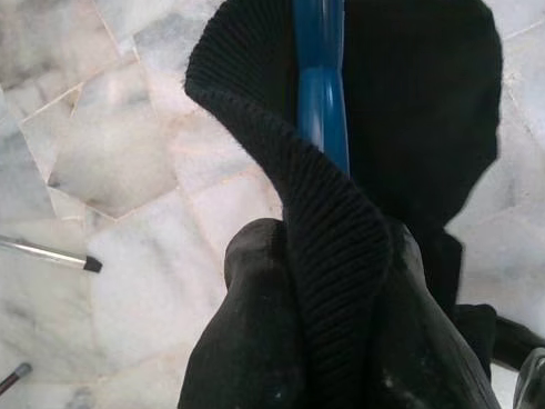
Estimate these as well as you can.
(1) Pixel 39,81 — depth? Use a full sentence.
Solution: Seen from the camera, pixel 39,81 lies at a depth of 886 mm.
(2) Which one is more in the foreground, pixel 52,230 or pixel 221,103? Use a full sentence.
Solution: Of pixel 52,230 and pixel 221,103, the one in front from the camera's view is pixel 221,103.
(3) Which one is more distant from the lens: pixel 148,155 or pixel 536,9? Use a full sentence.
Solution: Looking at pixel 148,155 and pixel 536,9, the one further back is pixel 148,155.
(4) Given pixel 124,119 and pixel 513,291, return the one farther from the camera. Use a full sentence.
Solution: Between pixel 124,119 and pixel 513,291, the more distant from the lens is pixel 124,119.
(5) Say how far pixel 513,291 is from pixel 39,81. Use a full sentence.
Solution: The real-world distance between pixel 513,291 and pixel 39,81 is approximately 913 mm.
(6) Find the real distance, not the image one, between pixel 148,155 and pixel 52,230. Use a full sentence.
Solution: Measured point to point, pixel 148,155 and pixel 52,230 are 260 mm apart.
